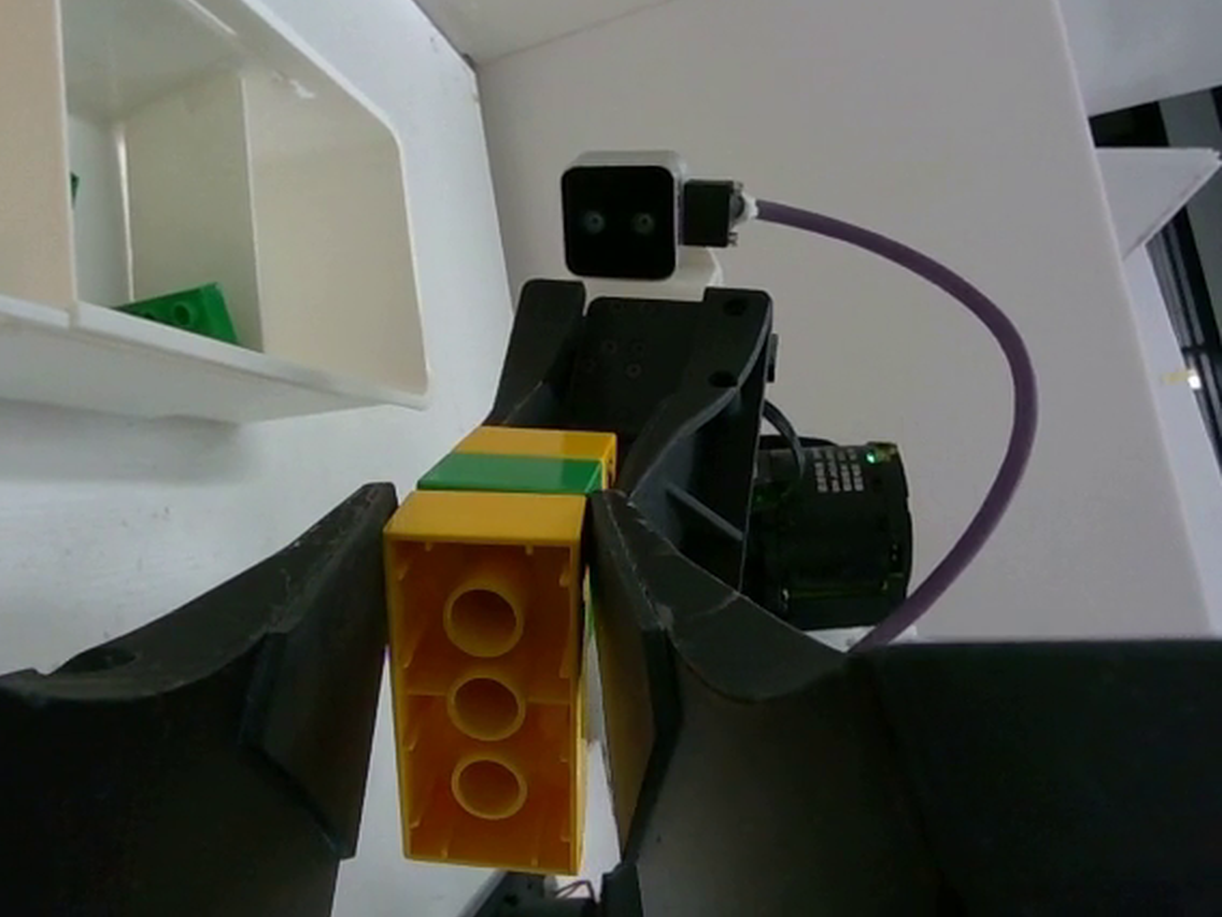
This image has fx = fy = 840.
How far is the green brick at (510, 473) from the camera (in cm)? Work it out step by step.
Actual size ≈ 3.1 cm
Edges: (431, 471), (601, 477)
Size in pixels = √((601 − 431)² + (477 − 471)²) = 170 px
Distance from the camera = focal length × actual size / size in pixels = 840 × 3.1 / 170 = 15.3 cm
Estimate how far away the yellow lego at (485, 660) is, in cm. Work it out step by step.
Actual size ≈ 6.1 cm
Edges: (485, 494), (485, 866)
Size in pixels = 866 − 494 = 372 px
Distance from the camera = focal length × actual size / size in pixels = 840 × 6.1 / 372 = 13.8 cm
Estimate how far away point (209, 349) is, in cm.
24.3
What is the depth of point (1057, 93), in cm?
74.4
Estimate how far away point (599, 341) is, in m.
0.277
